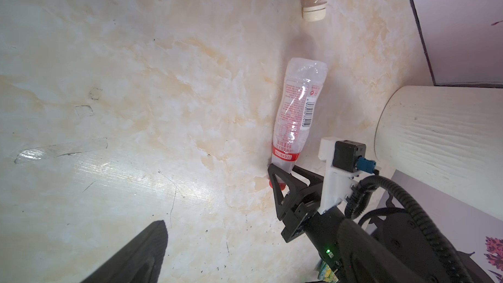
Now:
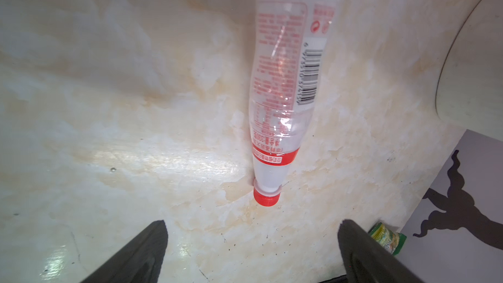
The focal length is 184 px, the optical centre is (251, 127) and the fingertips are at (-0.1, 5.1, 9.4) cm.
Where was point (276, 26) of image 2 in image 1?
[295, 91]
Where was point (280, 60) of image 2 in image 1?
[295, 105]
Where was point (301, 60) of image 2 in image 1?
[305, 106]
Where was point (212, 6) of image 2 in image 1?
[273, 81]
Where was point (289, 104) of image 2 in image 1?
[298, 126]
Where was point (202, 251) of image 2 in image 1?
[232, 226]
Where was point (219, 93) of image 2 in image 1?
[266, 122]
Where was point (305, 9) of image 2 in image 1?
[308, 86]
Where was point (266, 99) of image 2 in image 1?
[287, 122]
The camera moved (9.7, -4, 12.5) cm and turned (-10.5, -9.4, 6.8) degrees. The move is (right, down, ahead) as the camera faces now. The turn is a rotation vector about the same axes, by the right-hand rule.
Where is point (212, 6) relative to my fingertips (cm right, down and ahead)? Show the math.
Same point in image 1: (273, 81)
Lens distortion: small
Corrected for the turn = (273, 81) rotated by (10.5, 9.4, -6.8) degrees = (299, 36)
Parallax in x = 299 − 212 = 87 px
Pixels from centre = 299 − 251 = 48 px
Depth = (focal length × move right − pixels from centre × move ahead) ÷ parallax = (184 × 9.7 − 48 × 12.5) ÷ 87 = (1784.8 − 600) ÷ 87 = 1184.8 ÷ 87 = 13.6 cm
Right of the camera ≈ -2.9 cm
Down from the camera ≈ -8.4 cm
From the fingertips = (right, down, depth) − fingertips = (-2.9, -8.4, 13.6) − (-0.1, 5.1, 9.4) = (-2.8, -13.5, 4.2) cm
Is that point where the fingertips would close? no
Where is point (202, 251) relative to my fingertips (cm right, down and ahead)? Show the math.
Same point in image 1: (232, 226)
Lens distortion: small
Corrected for the turn = (232, 226) rotated by (10.5, 9.4, -6.8) degrees = (272, 186)
Parallax in x = 272 − 202 = 70 px
Pixels from centre = 272 − 251 = 21 px
Depth = (focal length × move right − pixels from centre × move ahead) ÷ parallax = (184 × 9.7 − 21 × 12.5) ÷ 70 = (1784.8 − 262.5) ÷ 70 = 1522.3 ÷ 70 = 21.7 cm
Right of the camera ≈ -5.8 cm
Down from the camera ≈ 13.6 cm
From the fingertips = (right, down, depth) − fingertips = (-5.8, 13.6, 21.7) − (-0.1, 5.1, 9.4) = (-5.7, 8.5, 12.3) cm
Is that point where the fingertips would close? no
